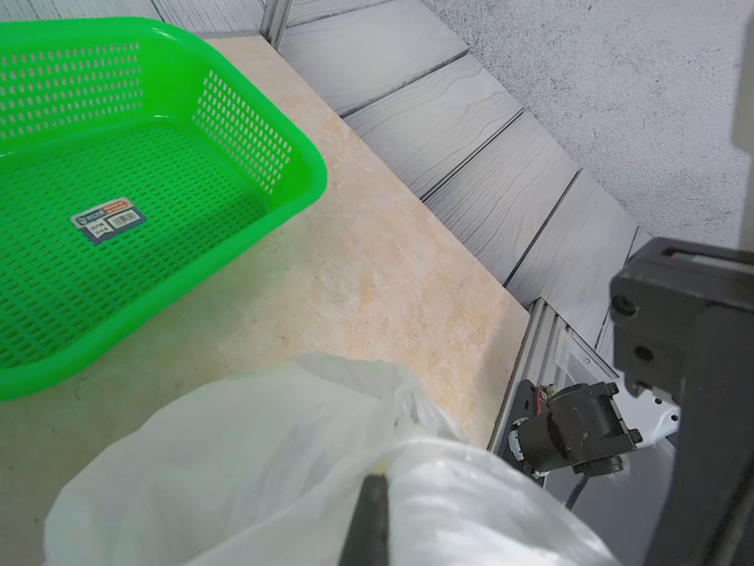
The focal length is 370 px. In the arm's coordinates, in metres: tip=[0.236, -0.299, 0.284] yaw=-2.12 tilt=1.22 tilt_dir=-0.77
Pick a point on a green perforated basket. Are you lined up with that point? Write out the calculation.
Green perforated basket: pixel (63, 164)
Going straight down, the gripper lands at: (197, 564)
Gap right in the image ~ -0.214 m
Gap up in the image ~ 0.298 m
Image right, in the arm's axes = (cos(yaw), sin(yaw)) = (cos(-2.12), sin(-2.12)) = (-0.522, -0.853)
Image up, in the arm's axes = (-sin(yaw), cos(yaw)) = (0.853, -0.522)
Move = gap right * image right + gap up * image up = -0.214 * (-0.522, -0.853) + 0.298 * (0.853, -0.522) = (0.366, 0.027) m
New position = tip + move = (0.236, -0.299) + (0.366, 0.027) = (0.602, -0.272) m
Distance to move = sqrt(0.366**2 + 0.027**2) = 0.367 m
Lined up (within 0.02 m)? 0.367 >= 0.02, so no
